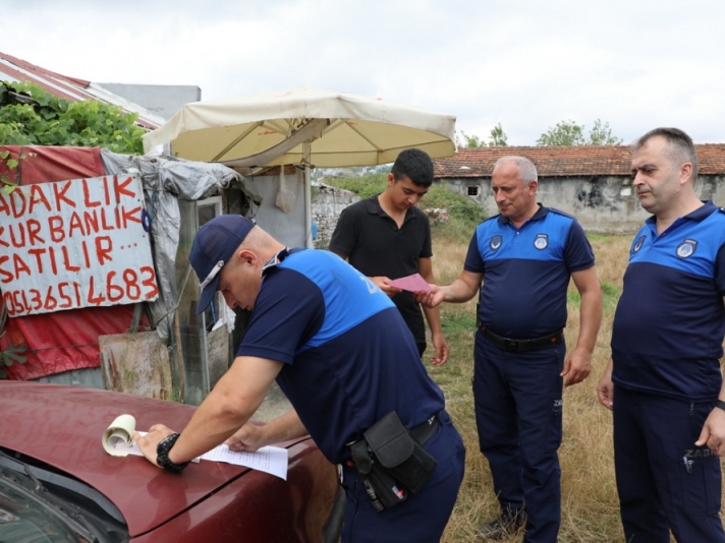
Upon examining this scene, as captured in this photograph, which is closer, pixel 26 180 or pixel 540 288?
pixel 540 288

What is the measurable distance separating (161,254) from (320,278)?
3.05 meters

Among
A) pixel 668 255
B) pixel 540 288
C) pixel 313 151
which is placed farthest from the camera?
pixel 313 151

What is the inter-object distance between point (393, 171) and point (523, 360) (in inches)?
55.0

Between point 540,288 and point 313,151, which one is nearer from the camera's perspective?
point 540,288

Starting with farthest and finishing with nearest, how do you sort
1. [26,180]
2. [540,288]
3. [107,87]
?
[107,87], [26,180], [540,288]

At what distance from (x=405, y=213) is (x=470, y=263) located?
0.73m

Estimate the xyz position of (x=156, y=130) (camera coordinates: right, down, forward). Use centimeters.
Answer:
(-174, -119, 499)

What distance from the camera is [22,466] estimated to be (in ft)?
5.62

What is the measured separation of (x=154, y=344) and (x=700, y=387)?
11.8ft

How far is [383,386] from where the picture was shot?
172 cm

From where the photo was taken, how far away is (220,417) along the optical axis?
159 cm

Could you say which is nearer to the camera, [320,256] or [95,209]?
[320,256]

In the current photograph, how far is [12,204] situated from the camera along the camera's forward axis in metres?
4.10

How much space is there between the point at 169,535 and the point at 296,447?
637 mm

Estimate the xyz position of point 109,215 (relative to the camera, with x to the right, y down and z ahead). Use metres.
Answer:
(-1.82, -0.41, 4.24)

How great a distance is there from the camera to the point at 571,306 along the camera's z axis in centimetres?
907

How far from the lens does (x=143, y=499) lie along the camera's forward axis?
61.8 inches

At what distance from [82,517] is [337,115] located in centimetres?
376

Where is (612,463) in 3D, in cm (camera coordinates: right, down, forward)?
(155, 119, 371)

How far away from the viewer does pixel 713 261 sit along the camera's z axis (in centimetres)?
225

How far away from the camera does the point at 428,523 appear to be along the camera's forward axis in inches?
70.6

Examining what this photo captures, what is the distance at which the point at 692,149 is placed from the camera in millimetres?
2407
